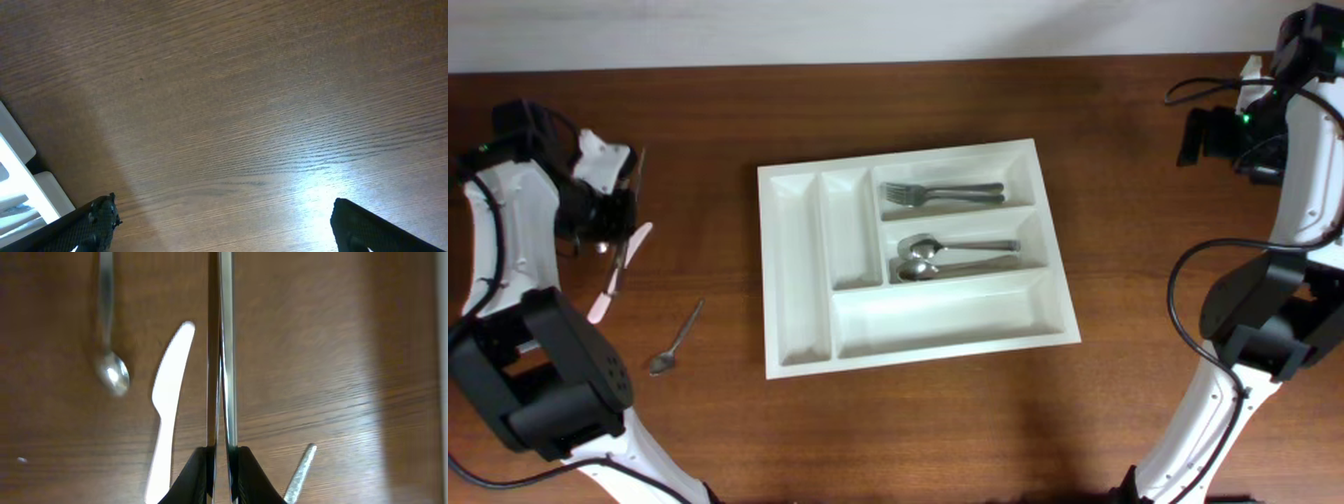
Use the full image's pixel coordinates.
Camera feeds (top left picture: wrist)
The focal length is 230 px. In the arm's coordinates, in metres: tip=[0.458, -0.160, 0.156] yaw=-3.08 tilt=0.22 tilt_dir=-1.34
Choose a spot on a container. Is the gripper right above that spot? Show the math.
Container: at (17, 178)
Where the gripper would land: (228, 126)
Gap right in the image: about -0.202 m
Gap up in the image: about -0.043 m
Image right, in the arm's axes = (cos(yaw), sin(yaw)) = (cos(-3.08), sin(-3.08)) = (-0.998, -0.062)
Image up, in the arm's axes = (-sin(yaw), cos(yaw)) = (0.062, -0.998)
Move = gap right * image right + gap up * image up = -0.202 * (-0.998, -0.062) + (-0.043) * (0.062, -0.998) = (0.199, 0.055) m
Target = tip + move = (0.458, -0.160) + (0.199, 0.055) = (0.657, -0.105) m
Distance to move = sqrt(0.199^2 + 0.055^2) = 0.206 m
Lined up (within 0.02 m)? 0.206 >= 0.02, so no
